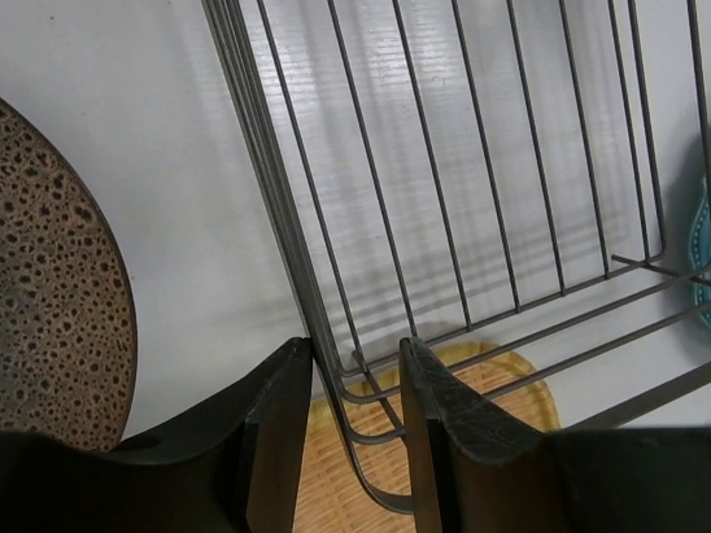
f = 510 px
**Question:** Which would the camera see as farther away: the point at (367, 272) or the point at (231, 81)?
**Answer:** point at (367, 272)

**Question:** Estimate the extra distance from the camera to the point at (228, 392) compared with the point at (74, 507). Use metres.
**Answer:** 0.060

**Question:** Find the depth of the point at (371, 234). Use metres.
**Answer:** 0.262

